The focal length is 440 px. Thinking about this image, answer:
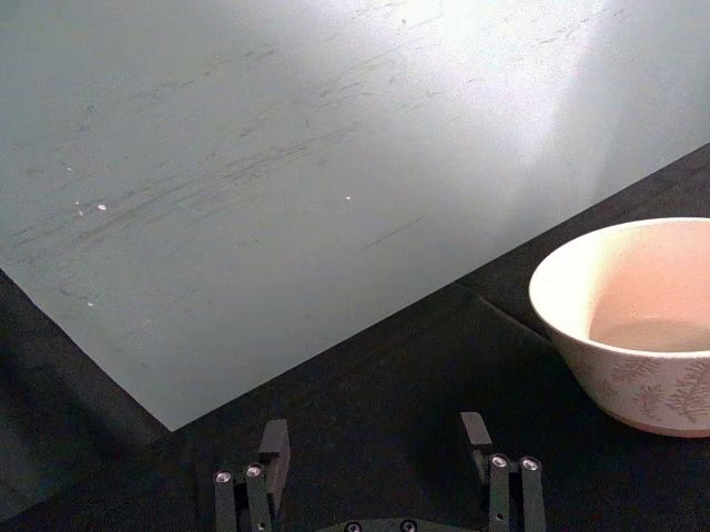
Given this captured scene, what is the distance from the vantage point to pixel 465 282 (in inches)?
17.00

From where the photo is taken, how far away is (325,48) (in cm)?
62.0

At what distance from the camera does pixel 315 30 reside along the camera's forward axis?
2.002 feet

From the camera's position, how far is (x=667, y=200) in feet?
1.442

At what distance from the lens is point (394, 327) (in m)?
0.411

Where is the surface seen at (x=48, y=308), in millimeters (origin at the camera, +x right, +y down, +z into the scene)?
(-427, 69, 600)

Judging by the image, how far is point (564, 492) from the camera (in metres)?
0.232

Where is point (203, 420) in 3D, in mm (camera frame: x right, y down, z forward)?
(-139, 147, 395)

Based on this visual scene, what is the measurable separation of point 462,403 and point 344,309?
45.1cm

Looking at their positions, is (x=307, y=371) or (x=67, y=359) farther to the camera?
(x=67, y=359)

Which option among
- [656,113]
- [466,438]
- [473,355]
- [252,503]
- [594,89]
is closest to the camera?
[252,503]

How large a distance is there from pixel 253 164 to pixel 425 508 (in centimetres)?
51.1

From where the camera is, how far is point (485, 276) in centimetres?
42.8

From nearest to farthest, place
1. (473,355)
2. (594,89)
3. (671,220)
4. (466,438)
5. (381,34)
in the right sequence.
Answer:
(466,438) < (671,220) < (473,355) < (381,34) < (594,89)

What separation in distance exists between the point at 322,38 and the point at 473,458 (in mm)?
604

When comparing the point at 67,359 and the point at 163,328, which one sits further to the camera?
the point at 163,328

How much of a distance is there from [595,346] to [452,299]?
212mm

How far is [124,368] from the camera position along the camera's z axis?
2.153ft

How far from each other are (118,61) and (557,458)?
2.064ft

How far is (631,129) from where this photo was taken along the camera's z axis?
845mm

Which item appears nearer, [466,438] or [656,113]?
[466,438]

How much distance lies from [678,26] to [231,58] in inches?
32.21

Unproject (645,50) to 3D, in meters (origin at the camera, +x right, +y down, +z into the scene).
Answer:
(0.535, -0.387, 0.801)
